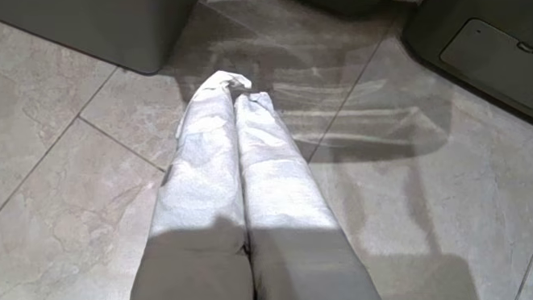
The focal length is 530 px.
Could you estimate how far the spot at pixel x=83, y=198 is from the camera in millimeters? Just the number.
756
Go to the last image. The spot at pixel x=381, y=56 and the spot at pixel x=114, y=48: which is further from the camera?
spot at pixel x=381, y=56
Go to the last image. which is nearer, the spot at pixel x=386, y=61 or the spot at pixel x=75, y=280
spot at pixel x=75, y=280
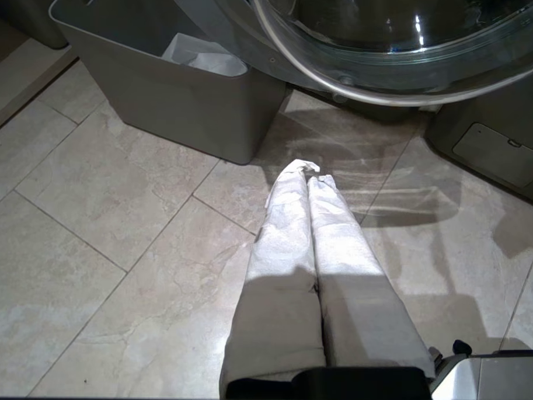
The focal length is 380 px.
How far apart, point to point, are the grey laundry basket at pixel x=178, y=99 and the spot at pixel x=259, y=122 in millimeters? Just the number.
173
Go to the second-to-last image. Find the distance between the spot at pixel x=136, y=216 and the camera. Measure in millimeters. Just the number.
758
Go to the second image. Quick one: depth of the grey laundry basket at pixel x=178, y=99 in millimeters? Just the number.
701
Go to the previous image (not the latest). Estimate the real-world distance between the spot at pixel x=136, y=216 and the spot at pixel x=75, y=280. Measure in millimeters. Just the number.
122
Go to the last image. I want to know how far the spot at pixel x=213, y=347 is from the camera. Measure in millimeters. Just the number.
712
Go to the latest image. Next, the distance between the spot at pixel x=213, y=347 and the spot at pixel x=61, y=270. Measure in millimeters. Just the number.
347
